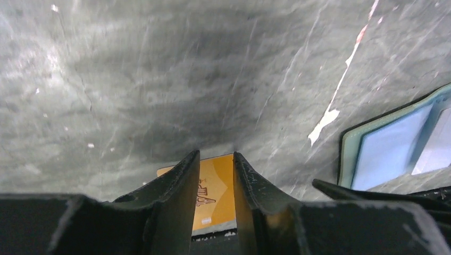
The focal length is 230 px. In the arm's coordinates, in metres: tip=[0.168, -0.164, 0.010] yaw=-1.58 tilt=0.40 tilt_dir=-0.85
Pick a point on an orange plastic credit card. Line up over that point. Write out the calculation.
Orange plastic credit card: pixel (215, 201)
Going straight down, the gripper lands at: (213, 151)
Error right in the picture ≈ 0.001 m
Error up in the picture ≈ -0.057 m
Picture right, in the arm's axes = (cos(yaw), sin(yaw)) = (cos(-1.58), sin(-1.58)) = (-0.009, -1.000)
Picture up, in the arm's axes = (-sin(yaw), cos(yaw)) = (1.000, -0.009)
Move = error right × picture right + error up × picture up = 0.001 × (-0.009, -1.000) + (-0.057) × (1.000, -0.009) = (-0.057, 0.000) m
Goal = tip + move = (0.168, -0.164) + (-0.057, 0.000) = (0.111, -0.164) m
Length of the move = √((-0.057)² + 0.000²) = 0.057 m
Lined up already (within 0.02 m)? 0.057 ≥ 0.02, so no
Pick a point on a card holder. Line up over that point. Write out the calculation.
Card holder: pixel (384, 144)
Going straight down, the gripper lands at: (213, 151)
Error right in the picture ≈ 0.142 m
Error up in the picture ≈ -0.018 m, ignoring height (the point only appears above the landing spot because of the viewpoint)
Picture right, in the arm's axes = (cos(yaw), sin(yaw)) = (cos(-1.58), sin(-1.58)) = (-0.009, -1.000)
Picture up, in the arm's axes = (-sin(yaw), cos(yaw)) = (1.000, -0.009)
Move = error right × picture right + error up × picture up = 0.142 × (-0.009, -1.000) + (-0.018) × (1.000, -0.009) = (-0.019, -0.142) m
Goal = tip + move = (0.168, -0.164) + (-0.019, -0.142) = (0.149, -0.306) m
Length of the move = √((-0.019)² + (-0.142)²) = 0.143 m
Lined up already (within 0.02 m)? 0.143 ≥ 0.02, so no
